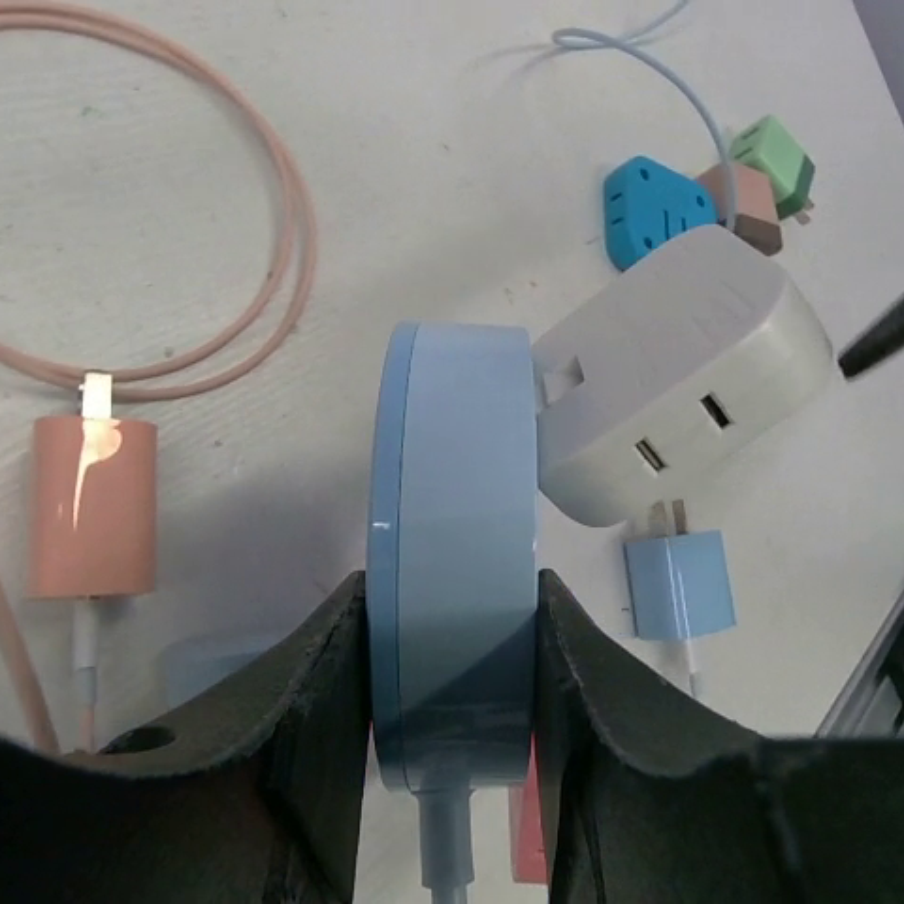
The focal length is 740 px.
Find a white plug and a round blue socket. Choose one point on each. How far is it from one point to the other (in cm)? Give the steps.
White plug: at (701, 347), depth ~ 11.7 cm
Round blue socket: at (454, 447), depth ~ 12.2 cm
Offset in the image plane ~ 4.3 cm
Depth offset = 12.2 - 11.7 = 0.5 cm
Straight-line distance = sqrt(offset in the image plane**2 + depth offset**2) = sqrt(4.3**2 + 0.5**2) = 4.3 cm
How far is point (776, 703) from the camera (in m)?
0.361
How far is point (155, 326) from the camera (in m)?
0.222
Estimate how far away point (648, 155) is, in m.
0.379
